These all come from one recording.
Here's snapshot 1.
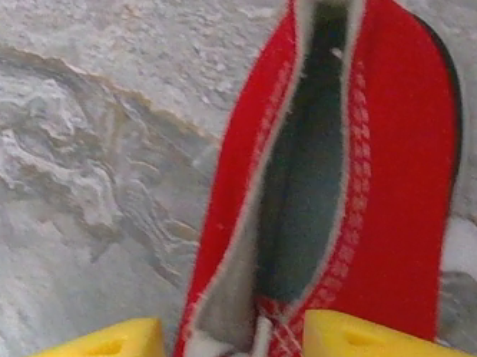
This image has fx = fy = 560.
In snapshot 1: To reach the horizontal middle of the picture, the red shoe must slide left.
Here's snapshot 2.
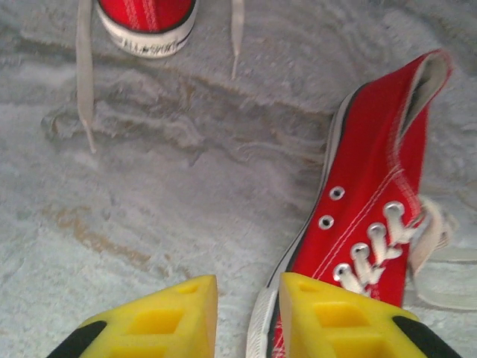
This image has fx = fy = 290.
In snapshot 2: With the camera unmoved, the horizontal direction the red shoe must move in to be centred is right.
